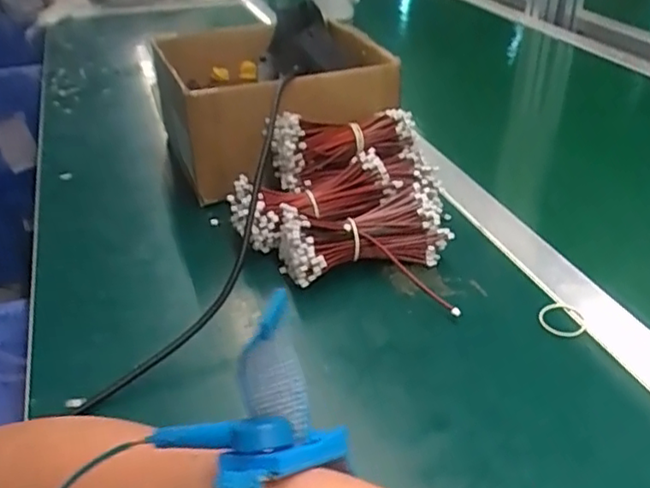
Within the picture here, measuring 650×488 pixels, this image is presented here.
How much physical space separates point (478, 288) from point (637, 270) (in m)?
1.33

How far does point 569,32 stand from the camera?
1.18 metres

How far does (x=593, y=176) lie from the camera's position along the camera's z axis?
1.44 m

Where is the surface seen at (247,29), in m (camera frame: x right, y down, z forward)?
(-0.087, -0.242, 0.721)

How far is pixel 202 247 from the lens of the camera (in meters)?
0.53

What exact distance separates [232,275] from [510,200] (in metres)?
1.03

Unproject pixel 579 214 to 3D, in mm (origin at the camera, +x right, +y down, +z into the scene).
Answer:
(615, -71, 1496)

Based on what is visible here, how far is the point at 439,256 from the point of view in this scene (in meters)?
0.49

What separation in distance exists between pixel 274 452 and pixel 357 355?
258 millimetres

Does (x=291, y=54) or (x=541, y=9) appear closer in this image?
(x=291, y=54)

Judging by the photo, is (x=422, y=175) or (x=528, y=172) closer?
(x=422, y=175)

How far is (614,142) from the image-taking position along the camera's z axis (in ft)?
4.61

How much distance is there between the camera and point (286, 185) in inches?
21.08

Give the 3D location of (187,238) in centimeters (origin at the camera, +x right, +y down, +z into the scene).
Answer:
(-11.6, -0.5, 54.5)

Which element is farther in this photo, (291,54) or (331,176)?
(291,54)

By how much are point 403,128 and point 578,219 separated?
109.5 cm

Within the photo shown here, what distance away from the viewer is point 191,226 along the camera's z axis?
1.828 ft

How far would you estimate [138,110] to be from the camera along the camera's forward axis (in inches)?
30.42

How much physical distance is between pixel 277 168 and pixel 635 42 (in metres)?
1.04

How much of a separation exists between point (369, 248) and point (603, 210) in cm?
121.5

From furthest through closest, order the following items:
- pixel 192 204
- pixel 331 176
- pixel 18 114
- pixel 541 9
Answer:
pixel 18 114, pixel 541 9, pixel 192 204, pixel 331 176

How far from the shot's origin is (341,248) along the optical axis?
462 mm

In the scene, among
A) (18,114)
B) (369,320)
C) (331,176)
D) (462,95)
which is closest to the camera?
(369,320)
